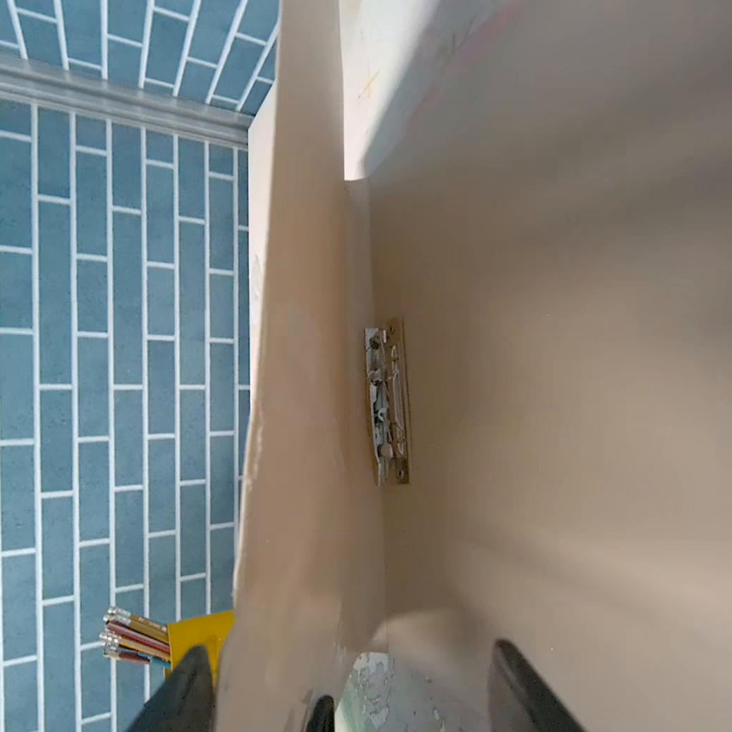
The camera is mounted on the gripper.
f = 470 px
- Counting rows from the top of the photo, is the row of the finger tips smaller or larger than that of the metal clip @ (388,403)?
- larger
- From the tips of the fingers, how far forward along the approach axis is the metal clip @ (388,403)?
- 8.5 in
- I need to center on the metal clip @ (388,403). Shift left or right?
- right
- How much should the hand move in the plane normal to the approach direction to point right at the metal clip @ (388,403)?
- right 1.3 in and down 2.4 in
